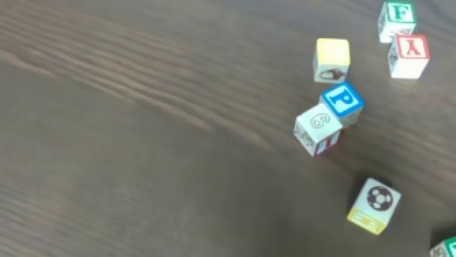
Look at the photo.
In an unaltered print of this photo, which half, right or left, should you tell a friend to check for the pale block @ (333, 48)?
right
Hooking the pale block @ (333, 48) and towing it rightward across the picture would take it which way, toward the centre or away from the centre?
away from the centre
